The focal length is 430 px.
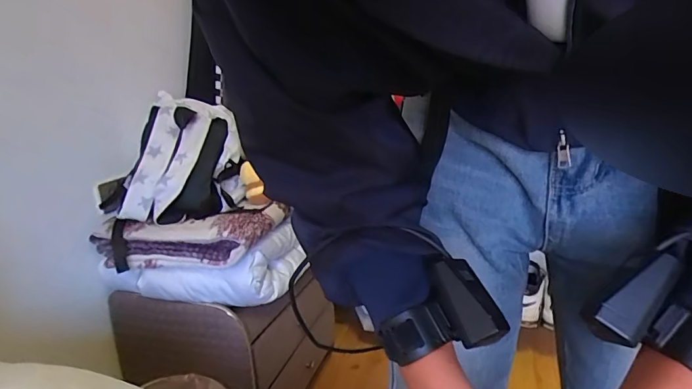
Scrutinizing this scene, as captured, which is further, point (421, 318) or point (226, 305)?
point (226, 305)

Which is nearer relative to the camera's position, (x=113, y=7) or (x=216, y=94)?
(x=113, y=7)

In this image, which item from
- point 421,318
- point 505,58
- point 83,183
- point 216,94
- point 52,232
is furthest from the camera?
point 216,94

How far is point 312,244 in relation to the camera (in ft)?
1.36

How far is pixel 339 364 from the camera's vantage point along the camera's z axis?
4.444 ft

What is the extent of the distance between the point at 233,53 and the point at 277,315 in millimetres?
842

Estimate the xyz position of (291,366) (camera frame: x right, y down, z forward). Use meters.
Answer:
(-0.134, 0.424, 1.073)

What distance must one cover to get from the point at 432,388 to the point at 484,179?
217 mm

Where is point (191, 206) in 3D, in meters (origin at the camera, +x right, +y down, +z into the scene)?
(-0.328, 0.026, 0.923)

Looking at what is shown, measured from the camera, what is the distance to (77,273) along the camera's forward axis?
39.23 inches

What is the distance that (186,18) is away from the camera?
114.9 cm

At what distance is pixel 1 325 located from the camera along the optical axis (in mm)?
766

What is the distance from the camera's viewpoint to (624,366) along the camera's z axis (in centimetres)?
41.7

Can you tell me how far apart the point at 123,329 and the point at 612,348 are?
939 millimetres

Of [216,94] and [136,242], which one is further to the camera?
[216,94]

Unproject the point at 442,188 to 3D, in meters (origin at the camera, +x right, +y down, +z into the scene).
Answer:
(0.101, -0.007, 0.455)

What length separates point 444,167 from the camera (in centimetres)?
45.5

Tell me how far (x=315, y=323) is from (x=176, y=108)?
68.0 cm

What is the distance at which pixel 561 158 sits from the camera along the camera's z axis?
0.39 meters

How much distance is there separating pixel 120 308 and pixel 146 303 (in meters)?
0.08

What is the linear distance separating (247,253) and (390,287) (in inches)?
22.71

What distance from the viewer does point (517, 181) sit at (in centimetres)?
43.6

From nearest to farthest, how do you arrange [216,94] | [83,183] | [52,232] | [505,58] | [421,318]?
[505,58] < [421,318] < [52,232] < [83,183] < [216,94]
